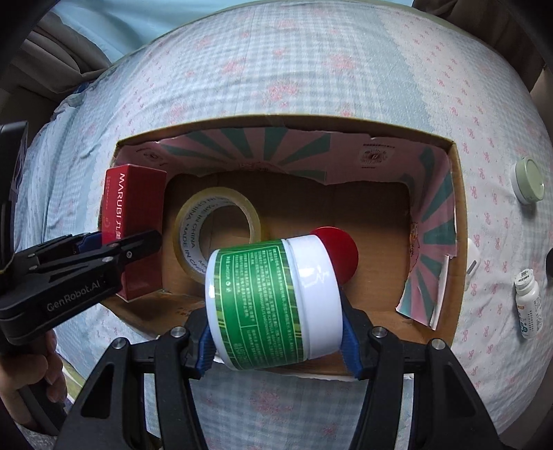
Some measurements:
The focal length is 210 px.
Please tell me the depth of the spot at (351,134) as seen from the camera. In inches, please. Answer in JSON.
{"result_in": 4.9}
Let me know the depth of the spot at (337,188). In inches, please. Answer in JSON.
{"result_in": 8.1}
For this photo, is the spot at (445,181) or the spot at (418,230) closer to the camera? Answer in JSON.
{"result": "spot at (445,181)"}
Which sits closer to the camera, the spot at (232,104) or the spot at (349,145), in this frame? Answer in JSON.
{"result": "spot at (349,145)"}
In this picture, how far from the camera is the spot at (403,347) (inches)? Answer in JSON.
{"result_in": 2.5}
